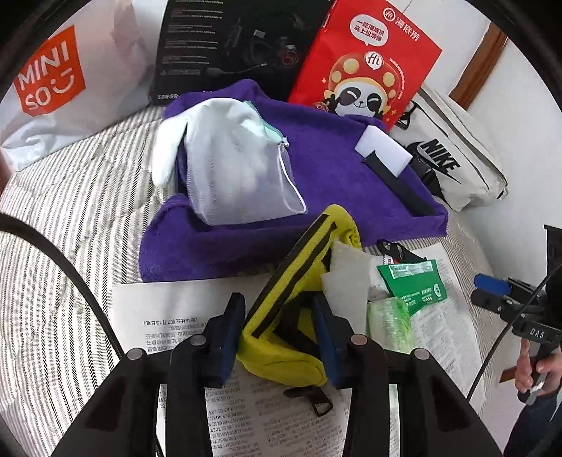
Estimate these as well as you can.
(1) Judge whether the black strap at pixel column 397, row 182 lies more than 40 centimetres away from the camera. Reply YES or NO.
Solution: NO
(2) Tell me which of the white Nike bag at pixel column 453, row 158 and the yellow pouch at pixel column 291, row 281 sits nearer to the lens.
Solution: the yellow pouch
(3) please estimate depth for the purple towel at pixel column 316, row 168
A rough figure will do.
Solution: 24 centimetres
